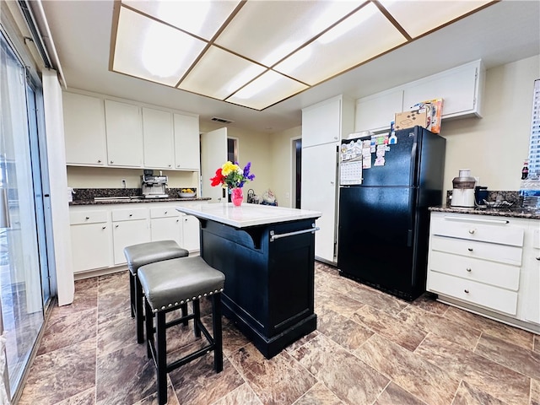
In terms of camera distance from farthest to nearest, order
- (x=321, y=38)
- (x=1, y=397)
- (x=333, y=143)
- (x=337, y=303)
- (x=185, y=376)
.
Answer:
(x=333, y=143), (x=337, y=303), (x=321, y=38), (x=185, y=376), (x=1, y=397)

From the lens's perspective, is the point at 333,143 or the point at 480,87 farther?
the point at 333,143

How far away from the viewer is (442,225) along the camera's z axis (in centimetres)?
219

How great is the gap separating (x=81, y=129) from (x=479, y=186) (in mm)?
4661

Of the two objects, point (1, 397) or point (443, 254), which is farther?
point (443, 254)

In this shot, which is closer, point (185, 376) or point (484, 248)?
point (185, 376)

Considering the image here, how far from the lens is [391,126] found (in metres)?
2.54

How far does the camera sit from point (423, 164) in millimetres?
2203

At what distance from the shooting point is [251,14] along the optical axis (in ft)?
5.37

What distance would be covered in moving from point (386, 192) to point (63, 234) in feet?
10.6

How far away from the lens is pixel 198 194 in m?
4.16

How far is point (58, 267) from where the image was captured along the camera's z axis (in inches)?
85.5

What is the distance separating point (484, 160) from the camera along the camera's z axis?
7.73ft

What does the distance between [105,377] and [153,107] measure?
129 inches

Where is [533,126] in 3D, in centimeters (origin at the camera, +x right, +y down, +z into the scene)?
(242, -70, 207)

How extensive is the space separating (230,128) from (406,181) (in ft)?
11.5

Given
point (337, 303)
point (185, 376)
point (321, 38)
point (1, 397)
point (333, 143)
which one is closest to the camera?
point (1, 397)

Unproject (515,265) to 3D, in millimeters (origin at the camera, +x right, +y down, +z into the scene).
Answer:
(1957, 502, 1803)

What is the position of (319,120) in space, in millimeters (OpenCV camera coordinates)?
(714, -1190, 3266)

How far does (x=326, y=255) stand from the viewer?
3250 mm

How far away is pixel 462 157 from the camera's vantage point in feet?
8.14

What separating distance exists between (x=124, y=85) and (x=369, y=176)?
307cm

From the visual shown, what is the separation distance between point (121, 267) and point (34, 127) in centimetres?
188
